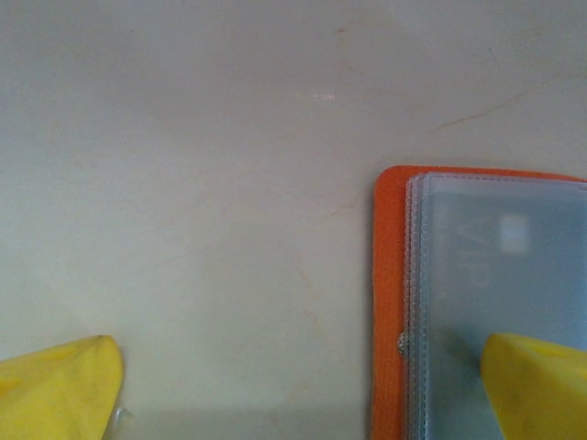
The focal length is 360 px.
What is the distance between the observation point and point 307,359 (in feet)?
0.34

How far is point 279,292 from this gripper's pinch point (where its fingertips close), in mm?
18

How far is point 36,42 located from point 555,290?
0.543 feet

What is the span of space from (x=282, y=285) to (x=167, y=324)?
3.3 cm

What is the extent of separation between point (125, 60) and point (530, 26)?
0.448ft

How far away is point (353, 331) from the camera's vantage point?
10.5 centimetres

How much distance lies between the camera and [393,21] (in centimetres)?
11.9

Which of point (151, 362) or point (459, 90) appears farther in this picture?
point (459, 90)

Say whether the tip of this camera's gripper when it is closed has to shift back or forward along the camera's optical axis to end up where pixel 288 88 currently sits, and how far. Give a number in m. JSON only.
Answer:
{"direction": "forward", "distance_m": 0.018}

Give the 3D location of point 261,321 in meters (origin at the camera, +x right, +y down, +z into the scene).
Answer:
(-0.009, 0.029, 0.102)

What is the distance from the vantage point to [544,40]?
126mm

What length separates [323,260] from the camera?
0.11 meters

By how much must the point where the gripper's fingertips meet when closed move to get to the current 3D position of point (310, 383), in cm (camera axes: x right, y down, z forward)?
(0.3, 1.2, 0.8)

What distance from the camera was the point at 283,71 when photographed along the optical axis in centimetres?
11.2

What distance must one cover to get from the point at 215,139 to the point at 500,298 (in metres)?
0.09

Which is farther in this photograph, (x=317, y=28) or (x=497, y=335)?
(x=317, y=28)

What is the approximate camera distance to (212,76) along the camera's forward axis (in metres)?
0.11

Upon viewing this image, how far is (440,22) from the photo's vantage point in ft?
0.40

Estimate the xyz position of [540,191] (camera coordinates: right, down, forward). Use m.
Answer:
(0.073, -0.008, 0.106)

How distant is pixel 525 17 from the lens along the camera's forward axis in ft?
0.41

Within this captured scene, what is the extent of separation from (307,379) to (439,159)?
79 mm

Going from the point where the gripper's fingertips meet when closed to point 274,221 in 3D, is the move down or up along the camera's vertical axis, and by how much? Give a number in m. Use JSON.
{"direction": "up", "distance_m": 0.034}

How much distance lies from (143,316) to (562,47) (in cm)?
16.5

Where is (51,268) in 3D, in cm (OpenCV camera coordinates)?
(-6.5, 1.3, 9.6)
